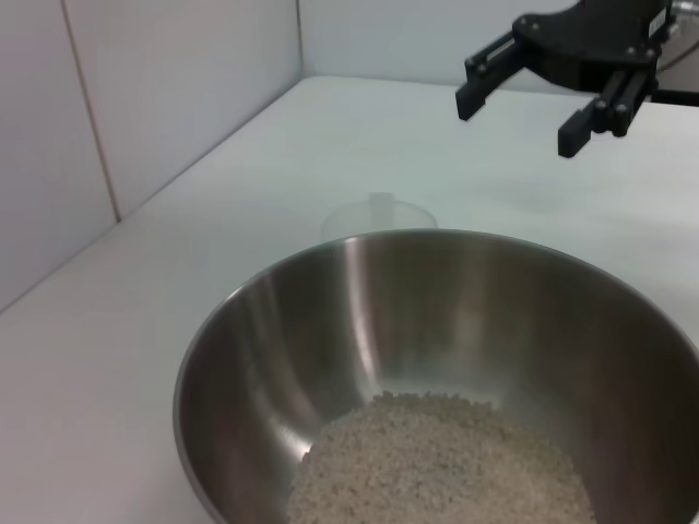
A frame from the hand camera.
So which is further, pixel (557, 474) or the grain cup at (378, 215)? grain cup at (378, 215)
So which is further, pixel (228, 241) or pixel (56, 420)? pixel (228, 241)
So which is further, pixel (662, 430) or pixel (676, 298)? pixel (676, 298)
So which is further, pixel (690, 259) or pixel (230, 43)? pixel (230, 43)
